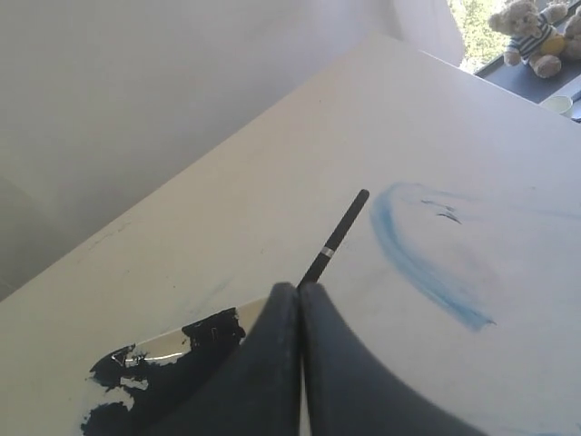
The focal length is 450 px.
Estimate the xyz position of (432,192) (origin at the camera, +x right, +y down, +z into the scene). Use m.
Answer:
(0.121, -0.006, 0.380)

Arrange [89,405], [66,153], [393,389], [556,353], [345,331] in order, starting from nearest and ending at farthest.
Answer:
[393,389] → [345,331] → [556,353] → [89,405] → [66,153]

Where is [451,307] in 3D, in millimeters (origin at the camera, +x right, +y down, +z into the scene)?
(110, 74, 305)

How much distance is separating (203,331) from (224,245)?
0.370ft

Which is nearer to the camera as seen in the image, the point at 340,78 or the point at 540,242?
the point at 540,242

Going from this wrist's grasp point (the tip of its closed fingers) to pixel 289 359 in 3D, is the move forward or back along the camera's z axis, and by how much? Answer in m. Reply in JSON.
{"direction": "back", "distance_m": 0.036}

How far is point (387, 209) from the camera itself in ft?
1.292

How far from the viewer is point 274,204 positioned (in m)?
0.481

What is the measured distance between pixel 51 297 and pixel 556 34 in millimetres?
1494

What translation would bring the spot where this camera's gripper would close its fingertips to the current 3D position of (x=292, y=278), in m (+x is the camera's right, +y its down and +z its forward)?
(0.001, 0.037, 0.276)

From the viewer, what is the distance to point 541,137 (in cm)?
36.0

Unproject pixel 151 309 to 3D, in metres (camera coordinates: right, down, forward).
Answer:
(-0.144, 0.115, 0.469)

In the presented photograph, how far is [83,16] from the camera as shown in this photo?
22.47 inches

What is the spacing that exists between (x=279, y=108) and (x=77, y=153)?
0.307m

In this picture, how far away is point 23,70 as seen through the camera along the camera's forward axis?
585mm

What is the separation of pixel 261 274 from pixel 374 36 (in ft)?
1.248

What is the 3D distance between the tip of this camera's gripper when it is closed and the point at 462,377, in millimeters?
198

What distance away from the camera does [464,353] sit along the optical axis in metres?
0.280

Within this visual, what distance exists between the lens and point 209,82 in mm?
657

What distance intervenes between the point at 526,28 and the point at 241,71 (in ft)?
3.639

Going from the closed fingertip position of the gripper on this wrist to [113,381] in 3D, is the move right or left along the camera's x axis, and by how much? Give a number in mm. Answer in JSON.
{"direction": "left", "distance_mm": 157}

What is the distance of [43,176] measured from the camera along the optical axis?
670 mm

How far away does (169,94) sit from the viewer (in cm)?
65.2

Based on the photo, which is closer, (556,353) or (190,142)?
(556,353)

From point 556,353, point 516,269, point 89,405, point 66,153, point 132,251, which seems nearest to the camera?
point 556,353

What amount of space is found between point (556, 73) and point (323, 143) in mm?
1214
